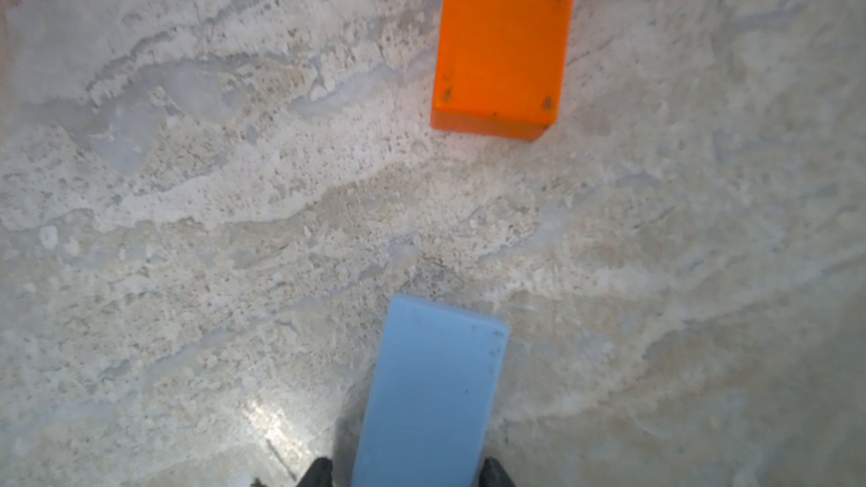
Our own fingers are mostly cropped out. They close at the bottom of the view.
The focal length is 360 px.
What is the distance that the fingertips are from the light blue block near (440, 352)?
1: 2.2 centimetres
2: 3.5 centimetres
2
I need to line up with the orange block near (508, 1). How far sideways?
1: left by 2.2 centimetres
2: right by 2.2 centimetres
2
From the camera, how far is the orange block near (508, 1)?
1: 4.7 centimetres
2: 13.9 centimetres
3: 2.7 centimetres
4: 8.1 centimetres
4
Is the orange block near (508, 1) higher or lower than the gripper's aim point in the wrist camera, and by what distance?
1: up by 10.3 centimetres
2: down by 10.3 centimetres
1
